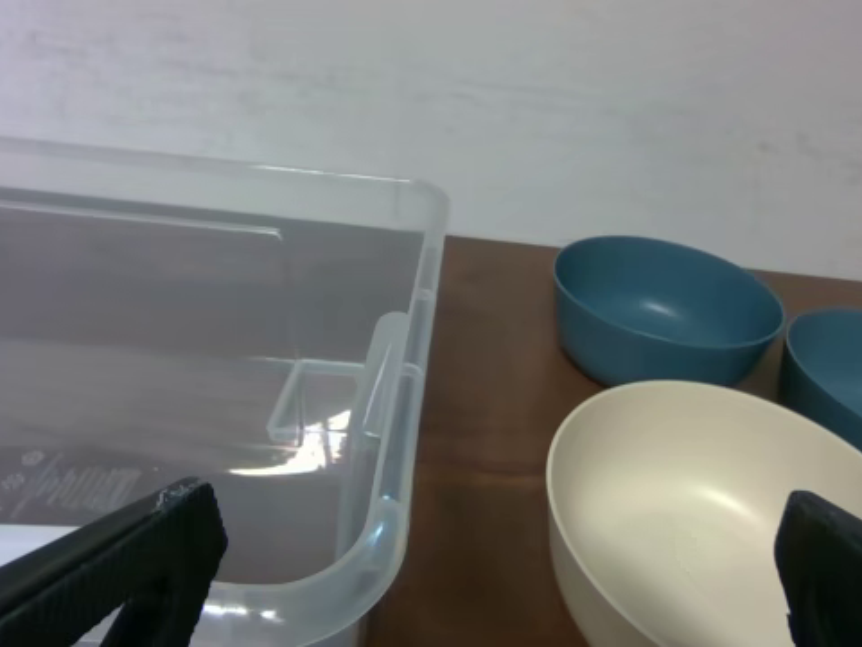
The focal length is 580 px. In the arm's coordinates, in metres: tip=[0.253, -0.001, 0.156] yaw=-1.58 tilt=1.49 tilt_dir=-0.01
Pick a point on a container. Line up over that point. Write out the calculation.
Container: at (178, 302)
Going straight down, the gripper lands: below the image
Error right in the image ≈ -0.199 m
Error up in the image ≈ 0.269 m
Image right, in the arm's axes = (cos(yaw), sin(yaw)) = (cos(-1.58), sin(-1.58)) = (-0.009, -1.000)
Image up, in the arm's axes = (-sin(yaw), cos(yaw)) = (1.000, -0.009)
Move = error right × image right + error up × image up = -0.199 × (-0.009, -1.000) + 0.269 × (1.000, -0.009) = (0.271, 0.197) m
Goal = tip + move = (0.253, -0.001) + (0.271, 0.197) = (0.524, 0.196) m
Distance to move = √(0.271² + 0.197²) = 0.335 m
Lined up to begin with (within 0.02 m)? 0.335 ≥ 0.02, so no
